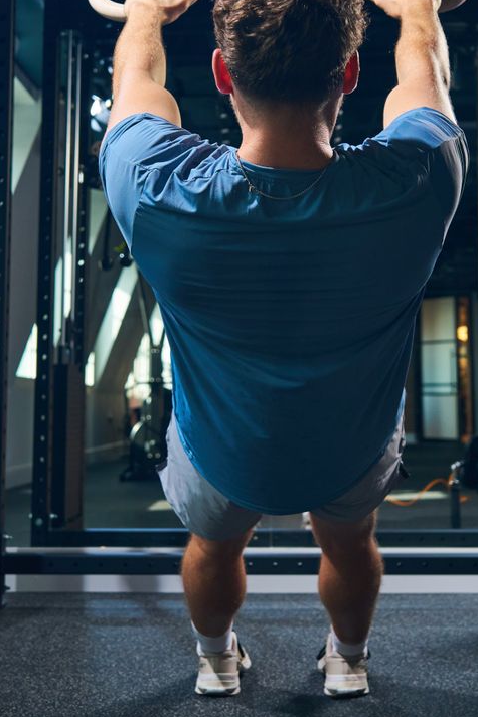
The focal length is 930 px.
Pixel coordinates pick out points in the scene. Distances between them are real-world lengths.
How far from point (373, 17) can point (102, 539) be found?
2.60m

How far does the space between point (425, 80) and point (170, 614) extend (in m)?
2.01

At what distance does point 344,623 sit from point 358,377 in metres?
0.73

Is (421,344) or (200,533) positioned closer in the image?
(200,533)

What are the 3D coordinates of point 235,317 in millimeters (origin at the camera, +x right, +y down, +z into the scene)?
(-4, -63, 1395)

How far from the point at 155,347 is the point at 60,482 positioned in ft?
8.10

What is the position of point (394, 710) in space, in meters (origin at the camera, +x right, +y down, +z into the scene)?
(0.33, 0.73, 1.96)

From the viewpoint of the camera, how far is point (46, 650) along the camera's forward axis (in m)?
2.52

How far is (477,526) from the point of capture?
17.2ft

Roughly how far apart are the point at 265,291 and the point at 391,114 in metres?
0.36

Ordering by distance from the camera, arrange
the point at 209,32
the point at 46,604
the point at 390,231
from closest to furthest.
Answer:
the point at 390,231 → the point at 46,604 → the point at 209,32

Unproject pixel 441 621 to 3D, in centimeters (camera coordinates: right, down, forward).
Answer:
(61, 80, 282)

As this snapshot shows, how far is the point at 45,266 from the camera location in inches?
144

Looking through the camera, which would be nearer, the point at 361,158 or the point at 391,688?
the point at 361,158

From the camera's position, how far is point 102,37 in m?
4.24

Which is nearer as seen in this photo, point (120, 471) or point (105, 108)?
point (105, 108)

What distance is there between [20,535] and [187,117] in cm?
234

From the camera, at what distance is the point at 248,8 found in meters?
1.35

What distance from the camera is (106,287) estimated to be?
34.5 feet

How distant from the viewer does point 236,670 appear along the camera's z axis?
2094mm

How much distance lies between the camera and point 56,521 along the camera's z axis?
12.7 ft

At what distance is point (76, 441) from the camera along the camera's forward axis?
13.2 feet

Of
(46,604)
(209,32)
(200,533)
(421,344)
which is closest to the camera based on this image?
(200,533)
